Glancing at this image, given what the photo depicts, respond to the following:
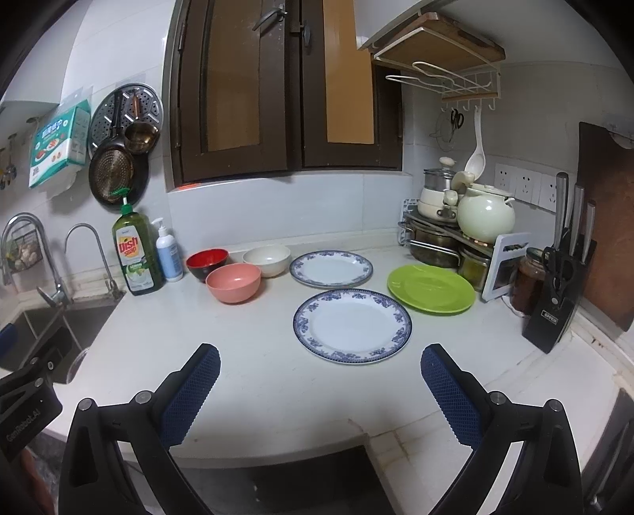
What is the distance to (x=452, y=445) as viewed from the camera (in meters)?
0.212

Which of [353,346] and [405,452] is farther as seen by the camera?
[353,346]

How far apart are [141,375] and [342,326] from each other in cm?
38.0

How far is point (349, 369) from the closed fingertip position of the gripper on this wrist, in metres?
0.249

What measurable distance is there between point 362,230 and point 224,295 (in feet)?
1.574

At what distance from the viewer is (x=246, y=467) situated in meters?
0.219

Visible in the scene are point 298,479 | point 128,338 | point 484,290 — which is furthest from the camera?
point 484,290

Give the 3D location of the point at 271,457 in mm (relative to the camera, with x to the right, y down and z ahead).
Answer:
(-58, 218, 223)

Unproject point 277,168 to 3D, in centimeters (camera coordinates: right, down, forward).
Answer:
(-11.1, -27.1, 58.9)

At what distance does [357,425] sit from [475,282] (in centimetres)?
46.3

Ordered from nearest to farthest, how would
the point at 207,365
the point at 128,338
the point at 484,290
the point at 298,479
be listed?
the point at 207,365
the point at 298,479
the point at 128,338
the point at 484,290

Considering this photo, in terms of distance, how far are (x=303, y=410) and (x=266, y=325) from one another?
0.658 ft

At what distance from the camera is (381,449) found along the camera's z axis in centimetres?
22.6

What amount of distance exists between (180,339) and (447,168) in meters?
0.791

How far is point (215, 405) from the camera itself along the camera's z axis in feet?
0.925

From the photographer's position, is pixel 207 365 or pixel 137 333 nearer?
pixel 207 365

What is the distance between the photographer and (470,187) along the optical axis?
455 mm

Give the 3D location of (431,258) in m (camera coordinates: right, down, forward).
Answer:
(0.319, -0.040, 0.655)

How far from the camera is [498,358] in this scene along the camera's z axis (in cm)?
32.9

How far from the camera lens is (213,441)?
23.0 cm

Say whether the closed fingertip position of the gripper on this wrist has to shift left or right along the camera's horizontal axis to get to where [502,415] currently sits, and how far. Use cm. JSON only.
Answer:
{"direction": "right", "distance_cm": 5.8}

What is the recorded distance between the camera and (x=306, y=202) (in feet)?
2.243

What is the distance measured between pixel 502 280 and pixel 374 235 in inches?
16.69

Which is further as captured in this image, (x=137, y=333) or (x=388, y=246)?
(x=388, y=246)

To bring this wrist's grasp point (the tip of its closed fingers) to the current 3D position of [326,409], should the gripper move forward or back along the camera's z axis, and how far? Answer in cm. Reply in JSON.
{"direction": "forward", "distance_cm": 15.6}

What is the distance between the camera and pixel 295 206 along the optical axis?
2.233 feet

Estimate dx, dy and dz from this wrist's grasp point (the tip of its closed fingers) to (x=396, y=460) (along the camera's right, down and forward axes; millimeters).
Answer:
(85, 180, 80)
